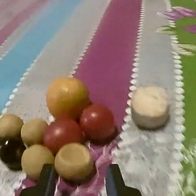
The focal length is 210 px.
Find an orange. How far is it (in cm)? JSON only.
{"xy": [67, 97], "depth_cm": 16.3}
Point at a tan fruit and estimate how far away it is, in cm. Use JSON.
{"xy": [74, 166], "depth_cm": 13.4}
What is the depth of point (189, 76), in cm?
18.8
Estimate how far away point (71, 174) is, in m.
0.14
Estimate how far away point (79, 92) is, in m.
0.16
